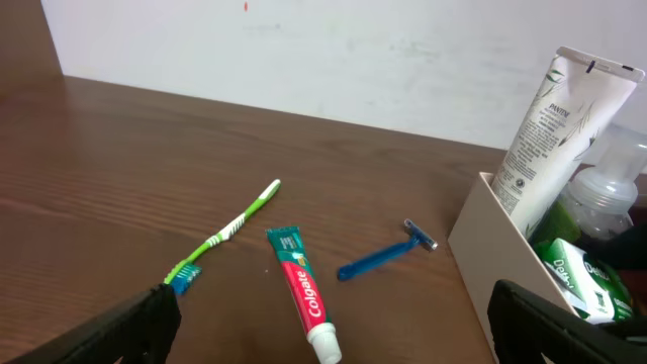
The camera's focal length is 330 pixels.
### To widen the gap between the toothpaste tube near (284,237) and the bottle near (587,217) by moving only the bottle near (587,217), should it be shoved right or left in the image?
right

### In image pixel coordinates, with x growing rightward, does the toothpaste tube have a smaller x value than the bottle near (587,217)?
yes

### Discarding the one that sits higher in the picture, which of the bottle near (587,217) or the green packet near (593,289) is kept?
the green packet

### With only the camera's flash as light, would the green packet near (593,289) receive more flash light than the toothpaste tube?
yes

